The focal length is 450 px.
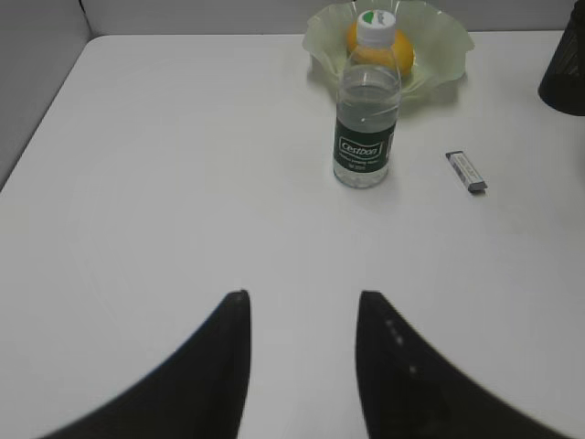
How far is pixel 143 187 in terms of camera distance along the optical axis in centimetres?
47.7

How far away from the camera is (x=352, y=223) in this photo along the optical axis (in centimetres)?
44.3

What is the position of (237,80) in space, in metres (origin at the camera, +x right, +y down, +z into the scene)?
(-0.074, -0.168, 0.608)

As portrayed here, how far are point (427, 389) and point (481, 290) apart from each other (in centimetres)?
35.2

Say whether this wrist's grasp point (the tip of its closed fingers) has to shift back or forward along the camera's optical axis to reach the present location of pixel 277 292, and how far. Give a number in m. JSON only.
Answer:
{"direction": "forward", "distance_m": 0.273}

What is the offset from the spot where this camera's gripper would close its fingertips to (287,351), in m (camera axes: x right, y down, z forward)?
(-0.007, 0.081, 0.237)

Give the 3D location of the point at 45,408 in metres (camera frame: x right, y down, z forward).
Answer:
(-0.180, 0.149, 0.330)

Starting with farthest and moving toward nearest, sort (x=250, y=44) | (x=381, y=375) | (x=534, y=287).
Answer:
(x=250, y=44)
(x=534, y=287)
(x=381, y=375)

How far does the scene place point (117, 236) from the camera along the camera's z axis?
17.10 inches

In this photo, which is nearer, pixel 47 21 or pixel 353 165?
pixel 353 165

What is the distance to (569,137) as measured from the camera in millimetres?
524

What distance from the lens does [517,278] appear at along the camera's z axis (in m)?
0.400

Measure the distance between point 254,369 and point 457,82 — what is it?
456 millimetres

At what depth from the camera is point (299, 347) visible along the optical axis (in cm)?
35.9

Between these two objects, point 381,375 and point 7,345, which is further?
point 7,345

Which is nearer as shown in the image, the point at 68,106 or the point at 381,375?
the point at 381,375

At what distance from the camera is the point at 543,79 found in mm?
576

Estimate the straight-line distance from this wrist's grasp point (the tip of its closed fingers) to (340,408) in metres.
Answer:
0.240

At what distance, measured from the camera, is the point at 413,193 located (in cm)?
46.9

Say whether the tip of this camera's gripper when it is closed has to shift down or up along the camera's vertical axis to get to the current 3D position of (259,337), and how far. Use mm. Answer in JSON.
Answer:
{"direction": "down", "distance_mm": 73}

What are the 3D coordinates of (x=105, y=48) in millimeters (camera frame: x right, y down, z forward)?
(-272, -226, 660)

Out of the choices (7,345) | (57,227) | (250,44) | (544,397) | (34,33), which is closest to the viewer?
(544,397)

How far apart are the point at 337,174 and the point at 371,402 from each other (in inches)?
15.15

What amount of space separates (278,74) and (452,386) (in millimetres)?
581

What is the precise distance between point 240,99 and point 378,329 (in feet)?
1.696

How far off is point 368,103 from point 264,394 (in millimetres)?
253

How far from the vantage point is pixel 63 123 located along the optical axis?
54.7 cm
